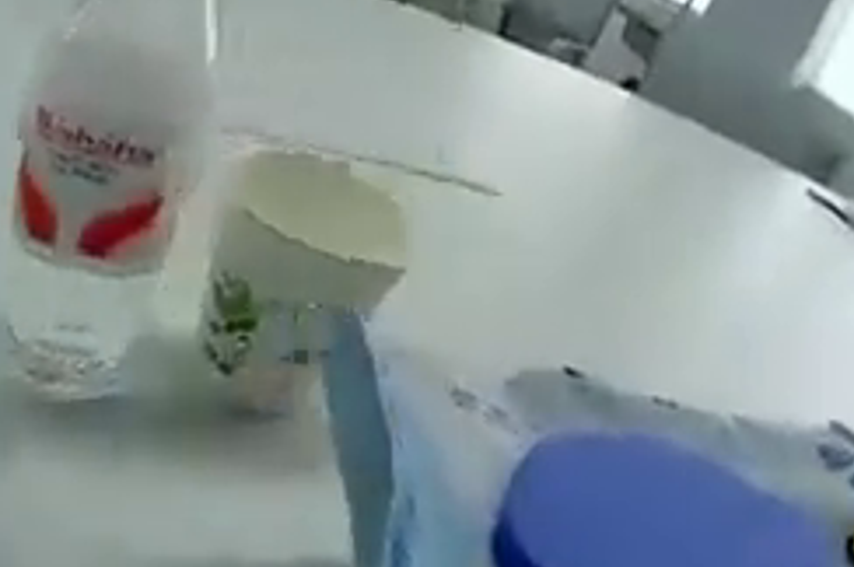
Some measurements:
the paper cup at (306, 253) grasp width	58 millimeters
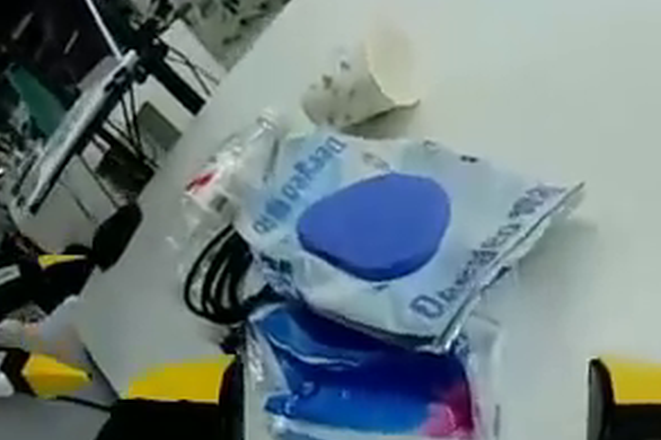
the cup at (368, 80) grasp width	53 millimeters
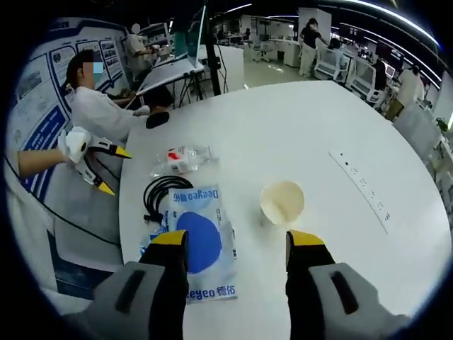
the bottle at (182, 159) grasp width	59 millimeters
